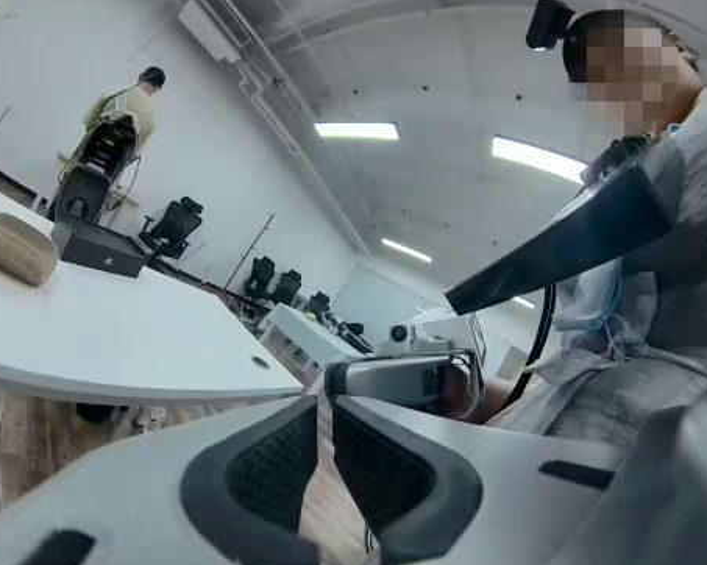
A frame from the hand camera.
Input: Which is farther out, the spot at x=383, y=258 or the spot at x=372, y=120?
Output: spot at x=383, y=258
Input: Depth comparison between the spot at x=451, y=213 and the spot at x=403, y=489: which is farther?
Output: spot at x=451, y=213
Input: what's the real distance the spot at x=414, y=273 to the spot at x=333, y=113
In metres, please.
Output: 3.8
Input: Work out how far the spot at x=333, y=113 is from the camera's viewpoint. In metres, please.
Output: 3.2
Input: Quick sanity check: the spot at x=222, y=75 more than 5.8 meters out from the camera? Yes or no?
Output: No.
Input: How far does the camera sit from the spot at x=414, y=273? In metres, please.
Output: 5.5
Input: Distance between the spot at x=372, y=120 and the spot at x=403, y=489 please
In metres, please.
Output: 2.8
